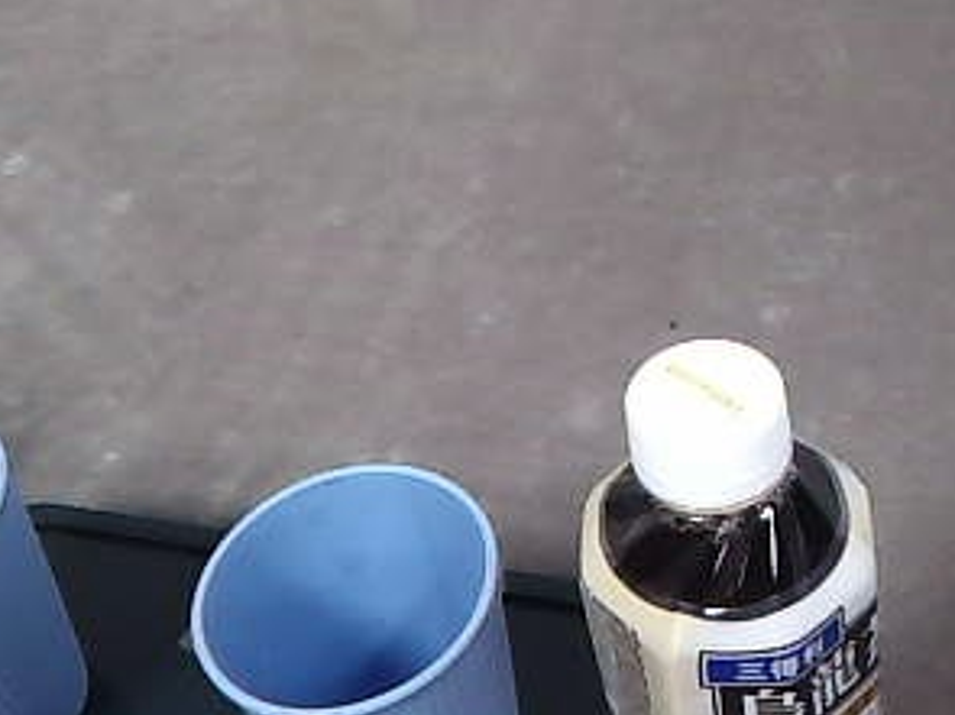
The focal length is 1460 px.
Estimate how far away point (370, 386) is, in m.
0.59
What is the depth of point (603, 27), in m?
0.73
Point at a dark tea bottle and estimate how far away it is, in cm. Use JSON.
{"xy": [726, 554], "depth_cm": 28.1}
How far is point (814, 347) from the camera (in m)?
0.56
